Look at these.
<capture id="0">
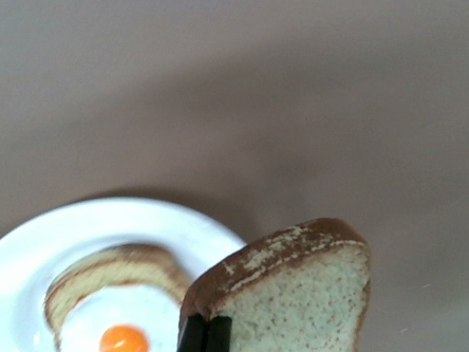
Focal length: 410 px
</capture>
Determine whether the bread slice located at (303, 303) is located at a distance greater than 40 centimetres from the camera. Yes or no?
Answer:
No
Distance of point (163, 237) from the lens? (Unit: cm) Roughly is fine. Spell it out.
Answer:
Twenty-eight centimetres
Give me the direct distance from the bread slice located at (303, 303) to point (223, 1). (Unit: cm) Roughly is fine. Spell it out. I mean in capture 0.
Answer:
Nineteen centimetres
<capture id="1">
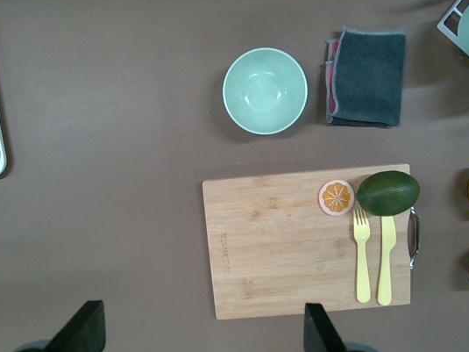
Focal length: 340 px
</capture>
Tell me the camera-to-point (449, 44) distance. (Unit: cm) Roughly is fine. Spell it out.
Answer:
Fifty-three centimetres
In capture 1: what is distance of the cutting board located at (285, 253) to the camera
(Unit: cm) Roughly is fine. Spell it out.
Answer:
Fifty-five centimetres
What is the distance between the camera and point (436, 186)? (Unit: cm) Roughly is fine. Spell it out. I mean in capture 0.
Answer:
Thirty-three centimetres
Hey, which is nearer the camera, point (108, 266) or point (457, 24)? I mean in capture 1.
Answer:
Point (457, 24)
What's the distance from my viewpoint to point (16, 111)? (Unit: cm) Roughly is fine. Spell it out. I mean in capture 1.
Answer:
Fifty-four centimetres
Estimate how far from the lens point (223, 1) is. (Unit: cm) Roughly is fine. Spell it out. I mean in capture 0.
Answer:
Twenty-six centimetres
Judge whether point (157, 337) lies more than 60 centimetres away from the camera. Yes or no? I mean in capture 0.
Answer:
No
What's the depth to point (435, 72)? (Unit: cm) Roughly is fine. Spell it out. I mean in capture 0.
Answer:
Thirty centimetres
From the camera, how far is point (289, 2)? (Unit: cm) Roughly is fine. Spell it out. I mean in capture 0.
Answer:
Twenty-seven centimetres
